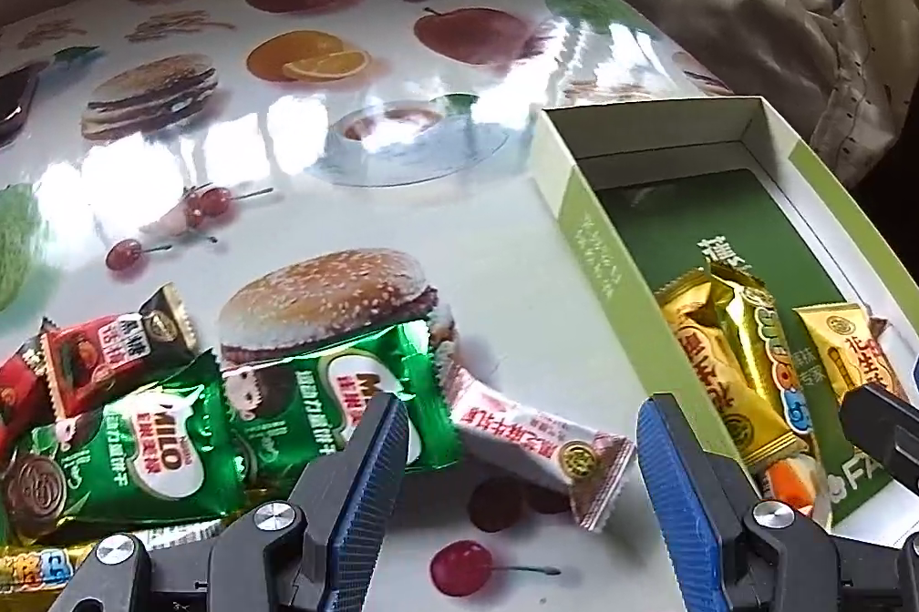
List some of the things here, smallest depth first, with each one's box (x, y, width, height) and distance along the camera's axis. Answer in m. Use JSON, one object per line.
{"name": "red snack packet", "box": [41, 283, 157, 135], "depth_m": 0.161}
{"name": "green snack packet", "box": [222, 320, 238, 175], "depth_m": 0.167}
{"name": "yellow snack packet", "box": [656, 270, 150, 203], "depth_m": 0.180}
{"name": "yellow snack packet", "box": [709, 262, 107, 192], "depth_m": 0.214}
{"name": "yellow snack packet", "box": [796, 302, 109, 101], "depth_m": 0.223}
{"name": "orange fruit", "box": [246, 29, 100, 53], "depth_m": 0.309}
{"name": "orange fruit", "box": [283, 48, 88, 35], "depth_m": 0.318}

